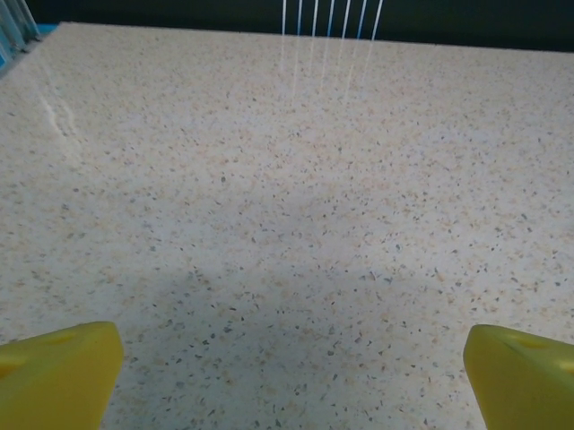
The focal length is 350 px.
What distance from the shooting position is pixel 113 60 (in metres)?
0.35

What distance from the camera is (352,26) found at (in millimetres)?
418

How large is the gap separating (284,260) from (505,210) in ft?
0.53

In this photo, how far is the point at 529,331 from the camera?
18.6 centimetres

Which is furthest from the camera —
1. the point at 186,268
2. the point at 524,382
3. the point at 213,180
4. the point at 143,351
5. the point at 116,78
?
the point at 116,78

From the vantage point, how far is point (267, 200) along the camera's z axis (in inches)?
9.37

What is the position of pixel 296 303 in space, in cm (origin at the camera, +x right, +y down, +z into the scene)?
(0.5, 4.8, 19.1)

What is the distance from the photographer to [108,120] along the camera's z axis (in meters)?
0.29

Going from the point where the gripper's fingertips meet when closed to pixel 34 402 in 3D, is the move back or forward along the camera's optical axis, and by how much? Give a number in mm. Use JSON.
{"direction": "back", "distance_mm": 29}

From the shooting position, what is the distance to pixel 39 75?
327 mm

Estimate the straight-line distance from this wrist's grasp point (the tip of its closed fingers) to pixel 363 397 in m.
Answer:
0.09

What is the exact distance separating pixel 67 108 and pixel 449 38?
433 mm

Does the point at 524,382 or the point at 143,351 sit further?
the point at 143,351

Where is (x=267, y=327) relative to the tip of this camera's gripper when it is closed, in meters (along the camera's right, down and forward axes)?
(-0.011, 0.024, 0.088)

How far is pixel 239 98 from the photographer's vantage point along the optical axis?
31.5 centimetres

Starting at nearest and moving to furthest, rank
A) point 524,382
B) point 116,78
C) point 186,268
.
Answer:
1. point 524,382
2. point 186,268
3. point 116,78

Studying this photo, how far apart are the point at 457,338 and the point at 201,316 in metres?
0.14

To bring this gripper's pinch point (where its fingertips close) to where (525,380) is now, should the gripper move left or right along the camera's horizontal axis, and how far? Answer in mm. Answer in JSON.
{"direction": "right", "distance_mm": 47}

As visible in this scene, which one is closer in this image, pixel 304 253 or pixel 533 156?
pixel 304 253

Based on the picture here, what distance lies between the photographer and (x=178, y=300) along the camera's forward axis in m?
0.19

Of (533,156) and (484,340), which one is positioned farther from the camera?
(533,156)

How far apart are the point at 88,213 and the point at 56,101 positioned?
0.476 ft

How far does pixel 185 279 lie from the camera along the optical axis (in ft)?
0.64

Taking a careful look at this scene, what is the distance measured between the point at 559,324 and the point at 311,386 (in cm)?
14.1

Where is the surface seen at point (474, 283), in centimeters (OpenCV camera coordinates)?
(11.0, 4.1, 20.3)

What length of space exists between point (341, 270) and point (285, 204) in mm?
60

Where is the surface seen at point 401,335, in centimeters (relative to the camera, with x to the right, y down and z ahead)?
(6.0, 6.3, 18.1)
